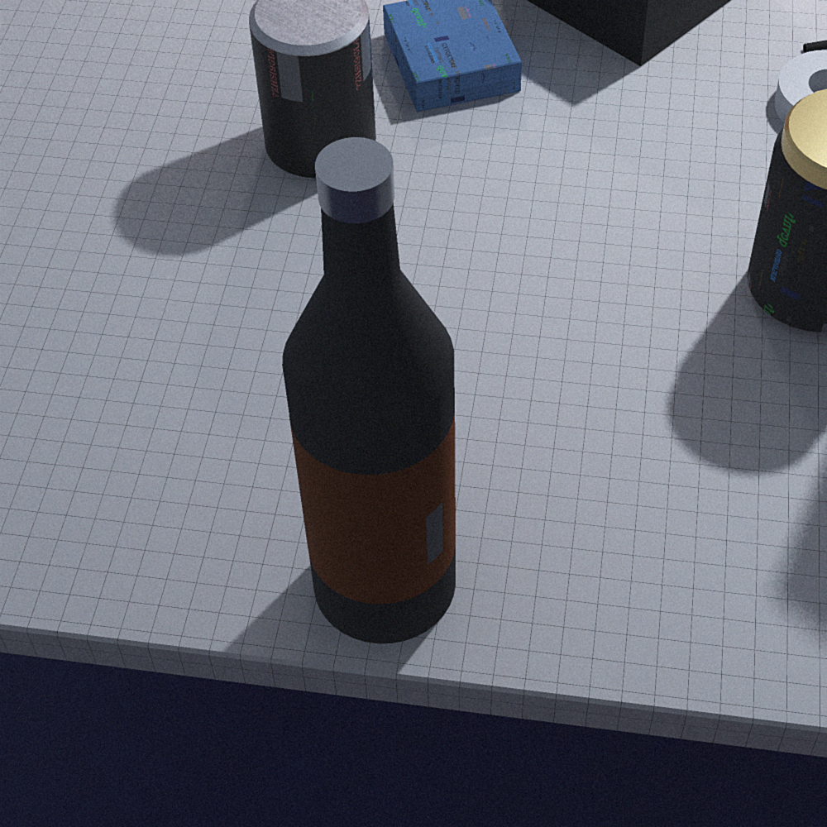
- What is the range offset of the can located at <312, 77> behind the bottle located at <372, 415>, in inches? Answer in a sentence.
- Relative to the camera, the can located at <312, 77> is deeper than the bottle located at <372, 415> by 11.4 in.
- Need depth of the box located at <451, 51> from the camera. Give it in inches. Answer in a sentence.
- From the lens, the box located at <451, 51> is about 41.9 in away.
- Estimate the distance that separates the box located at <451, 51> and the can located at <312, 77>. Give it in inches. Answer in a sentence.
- Measured in 3D, the distance from the box located at <451, 51> to the can located at <312, 77> is 5.7 in.
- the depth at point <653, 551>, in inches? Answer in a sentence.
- Seen from the camera, point <653, 551> lies at a depth of 33.3 in.
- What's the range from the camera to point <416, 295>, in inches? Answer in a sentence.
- From the viewpoint of this photo, point <416, 295> is 26.1 in away.
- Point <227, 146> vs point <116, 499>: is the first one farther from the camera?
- yes
